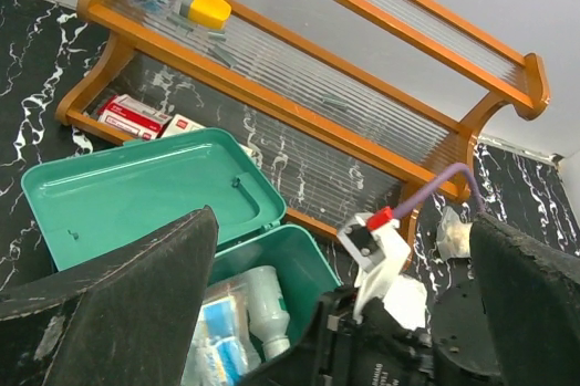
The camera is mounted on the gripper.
Which way, right or left, would I slide the gripper in a photo edit to move it toward the white bottle @ x=269, y=317?
Answer: left
Turned upside down, would this picture show the white bottle @ x=269, y=317 on the gripper's right?
Answer: yes
